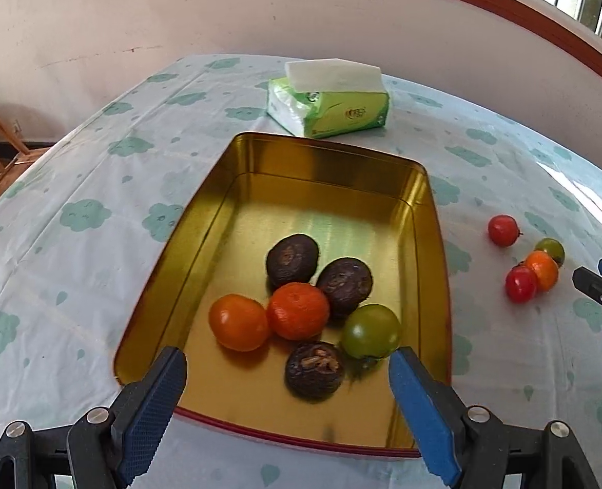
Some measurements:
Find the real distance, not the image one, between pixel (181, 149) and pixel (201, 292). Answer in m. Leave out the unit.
0.203
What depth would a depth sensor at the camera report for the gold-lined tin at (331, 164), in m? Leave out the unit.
0.287
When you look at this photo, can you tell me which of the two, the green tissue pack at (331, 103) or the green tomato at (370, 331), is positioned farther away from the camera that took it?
green tissue pack
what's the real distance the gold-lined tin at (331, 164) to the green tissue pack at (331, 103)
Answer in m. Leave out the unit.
0.101
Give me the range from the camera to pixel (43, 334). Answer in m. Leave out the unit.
0.179
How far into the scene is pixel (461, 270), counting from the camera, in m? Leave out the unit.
0.254
